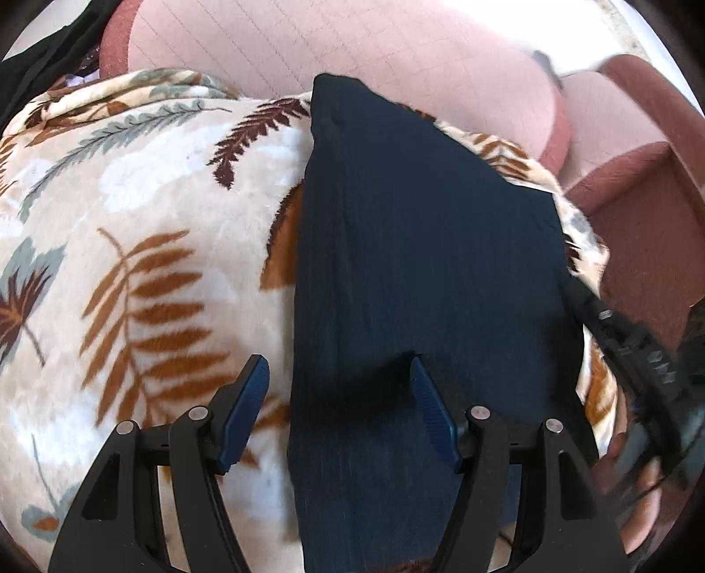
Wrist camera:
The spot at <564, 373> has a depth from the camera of 12.2 cm.
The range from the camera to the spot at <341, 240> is 14.7 cm.
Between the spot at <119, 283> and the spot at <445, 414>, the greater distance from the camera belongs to the spot at <119, 283>.
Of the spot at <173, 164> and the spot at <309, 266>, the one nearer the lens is the spot at <309, 266>.
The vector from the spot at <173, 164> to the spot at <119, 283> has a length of 11.0 cm.
